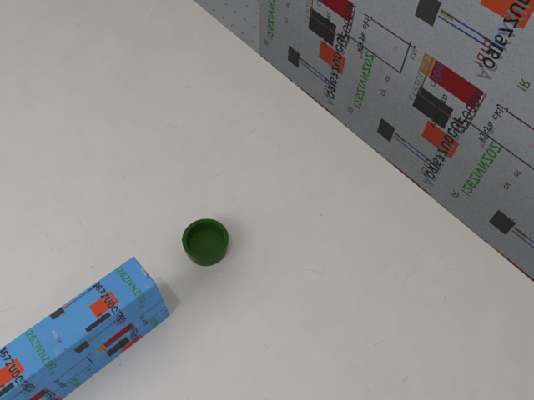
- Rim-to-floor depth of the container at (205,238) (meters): 0.014m
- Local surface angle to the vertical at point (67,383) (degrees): 0°
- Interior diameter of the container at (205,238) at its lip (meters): 0.037m
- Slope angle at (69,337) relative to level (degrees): 0°
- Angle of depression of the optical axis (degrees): 57°
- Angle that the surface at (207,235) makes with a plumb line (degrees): 90°
